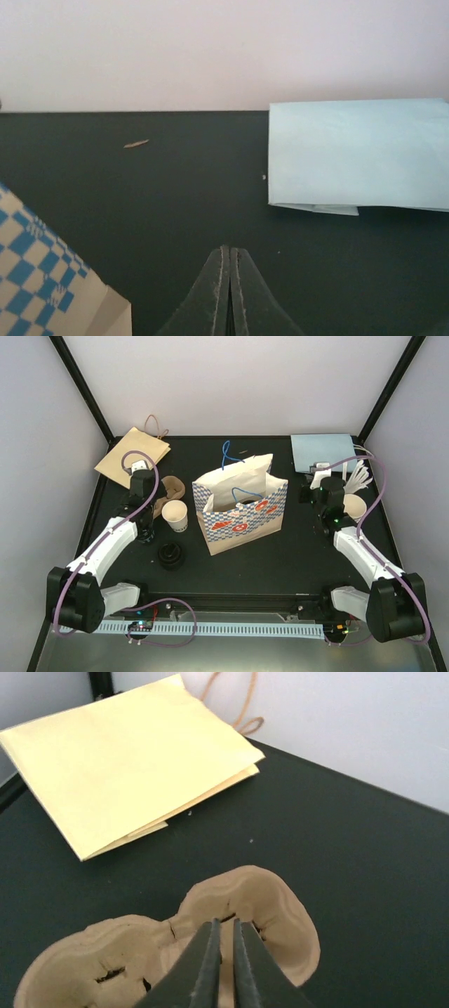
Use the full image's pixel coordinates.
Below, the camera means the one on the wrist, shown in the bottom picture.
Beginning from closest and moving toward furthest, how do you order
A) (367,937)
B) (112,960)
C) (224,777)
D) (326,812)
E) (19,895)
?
1. (112,960)
2. (19,895)
3. (367,937)
4. (224,777)
5. (326,812)

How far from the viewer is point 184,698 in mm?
415

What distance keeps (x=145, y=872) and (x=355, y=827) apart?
298mm

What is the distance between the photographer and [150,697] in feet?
1.324

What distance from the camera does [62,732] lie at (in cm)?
34.5

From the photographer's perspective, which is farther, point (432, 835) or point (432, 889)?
point (432, 835)

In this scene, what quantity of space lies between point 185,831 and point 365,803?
29.3 centimetres

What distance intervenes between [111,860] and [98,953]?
0.409 ft

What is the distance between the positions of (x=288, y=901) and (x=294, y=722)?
1.063 ft

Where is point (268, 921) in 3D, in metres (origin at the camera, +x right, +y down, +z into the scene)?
(0.039, 0.073, 0.249)

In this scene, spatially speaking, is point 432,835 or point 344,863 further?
point 432,835

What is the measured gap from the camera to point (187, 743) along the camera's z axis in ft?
1.221

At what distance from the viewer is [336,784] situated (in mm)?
445

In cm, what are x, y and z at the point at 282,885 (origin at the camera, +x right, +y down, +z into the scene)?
(5.1, 3.9, 24.4)

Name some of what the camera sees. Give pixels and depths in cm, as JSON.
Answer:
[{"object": "carrier", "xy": [273, 903], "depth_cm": 24.4}]

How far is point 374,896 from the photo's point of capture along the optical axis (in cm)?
33.8

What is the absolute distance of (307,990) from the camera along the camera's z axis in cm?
26.3

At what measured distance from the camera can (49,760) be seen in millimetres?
320
